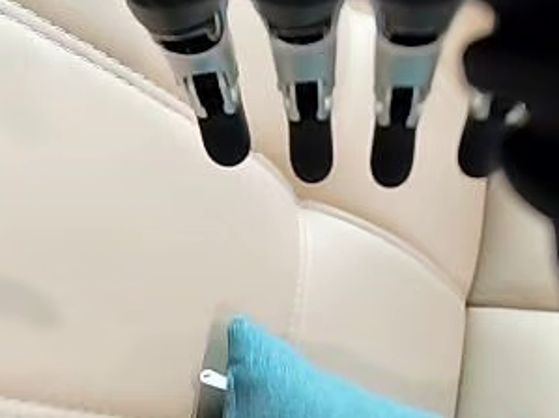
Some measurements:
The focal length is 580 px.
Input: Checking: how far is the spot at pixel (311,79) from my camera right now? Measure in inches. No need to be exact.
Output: I'd estimate 7 inches.
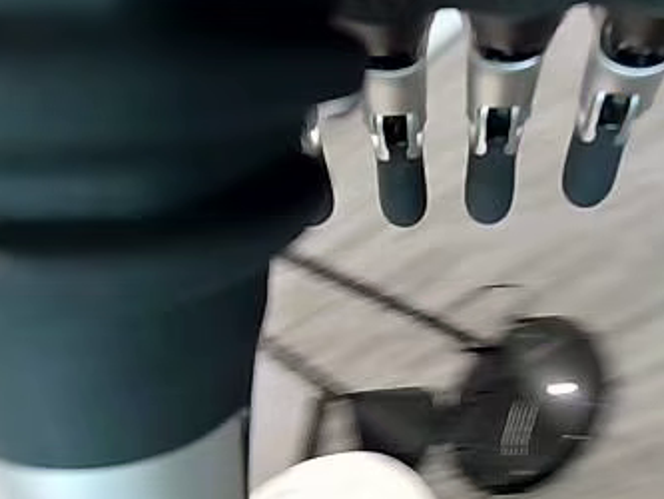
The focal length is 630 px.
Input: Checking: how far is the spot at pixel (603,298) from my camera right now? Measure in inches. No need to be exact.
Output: I'd estimate 39 inches.
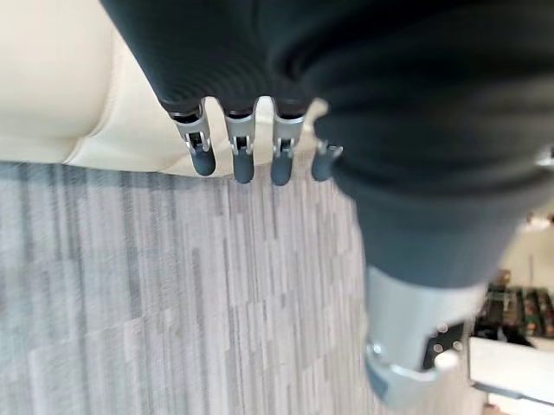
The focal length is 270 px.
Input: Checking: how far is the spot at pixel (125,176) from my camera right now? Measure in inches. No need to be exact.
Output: I'd estimate 25 inches.
